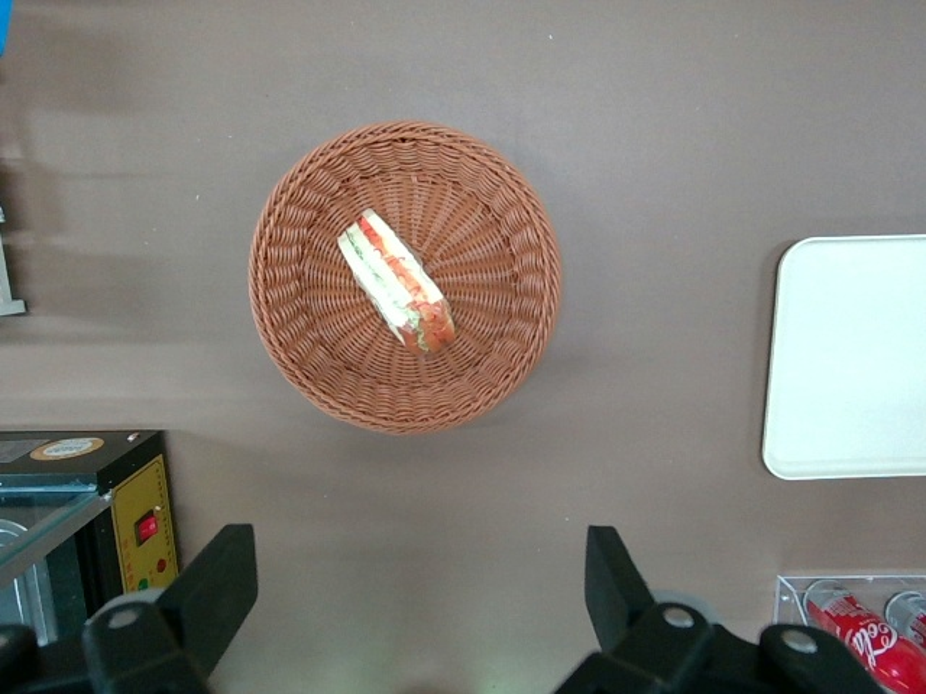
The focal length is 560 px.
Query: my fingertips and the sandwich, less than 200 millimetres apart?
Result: no
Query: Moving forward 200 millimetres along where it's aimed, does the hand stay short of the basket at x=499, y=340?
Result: yes
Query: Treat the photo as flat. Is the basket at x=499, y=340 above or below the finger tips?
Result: above
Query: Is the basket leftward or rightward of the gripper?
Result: right
